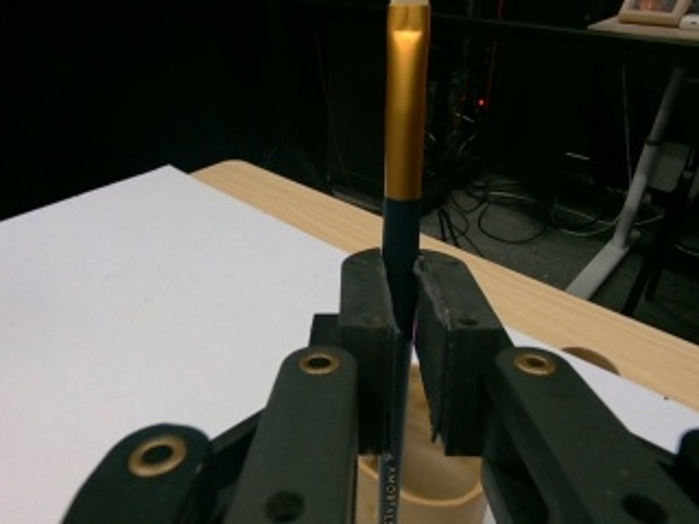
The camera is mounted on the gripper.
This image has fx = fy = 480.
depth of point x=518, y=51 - 176.5 centimetres.
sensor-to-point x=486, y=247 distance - 162.6 centimetres.
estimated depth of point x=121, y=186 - 58.9 centimetres.
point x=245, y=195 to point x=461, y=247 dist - 114.9 centimetres.
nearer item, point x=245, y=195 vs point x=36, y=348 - Point x=36, y=348.
